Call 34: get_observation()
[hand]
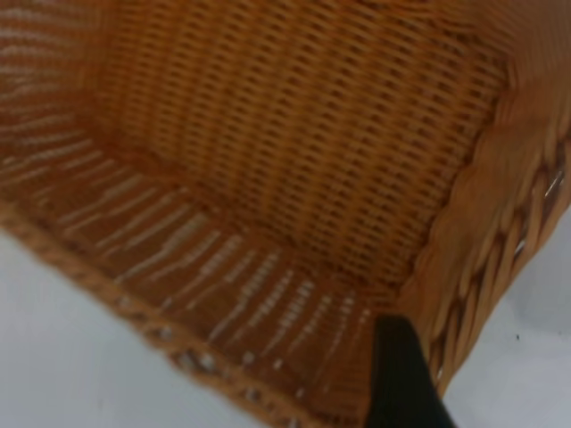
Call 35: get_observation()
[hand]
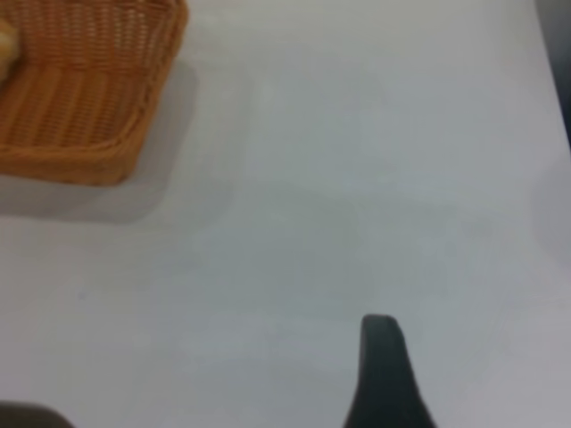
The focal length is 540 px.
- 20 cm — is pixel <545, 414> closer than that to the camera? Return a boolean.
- false
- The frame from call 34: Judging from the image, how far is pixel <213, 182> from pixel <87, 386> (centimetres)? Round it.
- approx. 19 cm
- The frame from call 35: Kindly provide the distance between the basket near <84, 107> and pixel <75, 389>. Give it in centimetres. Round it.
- approx. 26 cm
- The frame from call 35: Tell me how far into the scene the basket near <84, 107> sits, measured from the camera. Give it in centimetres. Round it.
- approx. 52 cm
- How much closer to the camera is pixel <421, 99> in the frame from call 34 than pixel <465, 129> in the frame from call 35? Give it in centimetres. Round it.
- 32 cm
